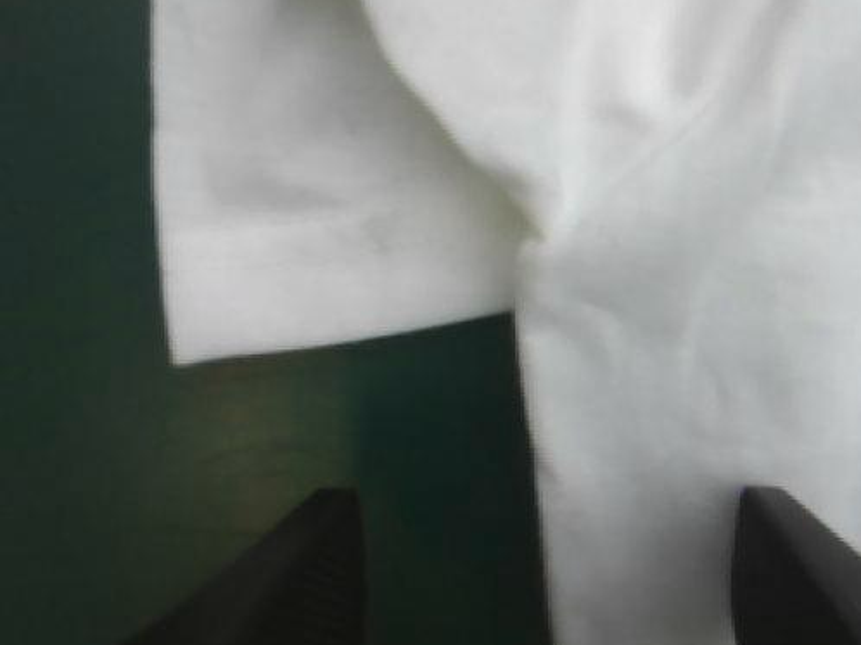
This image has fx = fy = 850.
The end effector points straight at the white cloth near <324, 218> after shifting 1.3 in to the left and 1.6 in up.
